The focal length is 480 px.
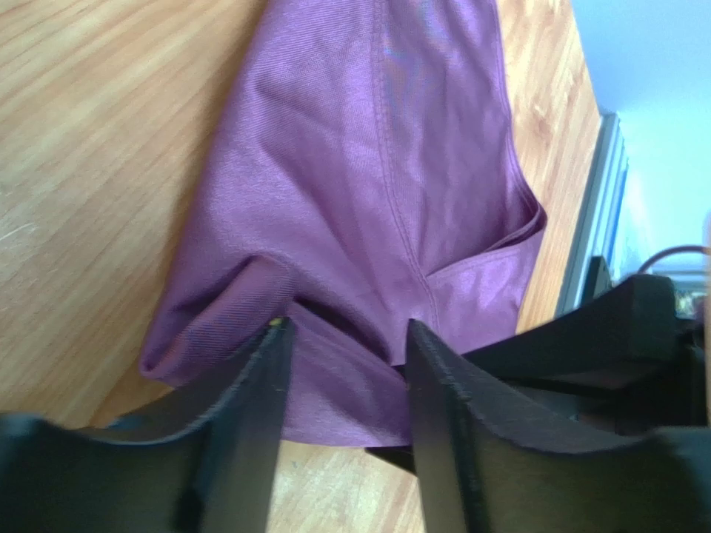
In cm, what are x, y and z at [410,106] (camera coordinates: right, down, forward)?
(2.6, -7.7, 23.1)

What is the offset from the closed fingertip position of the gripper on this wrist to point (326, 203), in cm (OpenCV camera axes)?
(-0.8, -4.4, 3.7)

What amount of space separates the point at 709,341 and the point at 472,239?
0.662 ft

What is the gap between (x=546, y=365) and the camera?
14.1 centimetres

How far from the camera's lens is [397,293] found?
216 mm

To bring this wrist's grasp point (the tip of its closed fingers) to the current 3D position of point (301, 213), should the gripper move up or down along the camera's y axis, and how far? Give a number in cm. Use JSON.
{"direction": "up", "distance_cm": 3.9}

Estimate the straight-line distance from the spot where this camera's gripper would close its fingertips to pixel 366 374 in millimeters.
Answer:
38

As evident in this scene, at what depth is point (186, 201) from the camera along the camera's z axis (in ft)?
0.465

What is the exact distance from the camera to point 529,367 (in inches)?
5.78

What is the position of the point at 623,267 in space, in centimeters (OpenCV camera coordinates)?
(32.0, 0.1, 57.6)

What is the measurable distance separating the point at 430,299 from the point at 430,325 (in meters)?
0.012

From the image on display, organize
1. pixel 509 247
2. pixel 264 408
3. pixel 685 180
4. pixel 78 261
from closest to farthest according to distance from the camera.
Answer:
1. pixel 264 408
2. pixel 78 261
3. pixel 509 247
4. pixel 685 180

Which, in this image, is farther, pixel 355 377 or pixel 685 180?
pixel 685 180

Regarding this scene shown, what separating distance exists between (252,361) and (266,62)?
10.6cm

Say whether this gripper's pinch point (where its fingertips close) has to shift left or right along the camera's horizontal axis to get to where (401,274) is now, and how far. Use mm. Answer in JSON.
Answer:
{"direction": "right", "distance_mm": 23}

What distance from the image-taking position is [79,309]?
0.389 ft

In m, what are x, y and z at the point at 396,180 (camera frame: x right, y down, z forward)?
(0.018, -0.039, 0.219)

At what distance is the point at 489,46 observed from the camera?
0.963 feet

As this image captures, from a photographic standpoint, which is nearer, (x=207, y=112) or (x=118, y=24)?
(x=118, y=24)

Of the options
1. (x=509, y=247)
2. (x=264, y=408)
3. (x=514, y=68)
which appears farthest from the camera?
(x=514, y=68)

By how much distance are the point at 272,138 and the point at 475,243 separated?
0.487ft

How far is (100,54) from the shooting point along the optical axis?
0.124 meters

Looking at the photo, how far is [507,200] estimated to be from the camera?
1.007ft

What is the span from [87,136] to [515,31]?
0.314 meters

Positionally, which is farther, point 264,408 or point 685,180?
point 685,180

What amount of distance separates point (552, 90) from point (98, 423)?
408mm

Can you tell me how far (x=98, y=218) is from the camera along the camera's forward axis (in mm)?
122
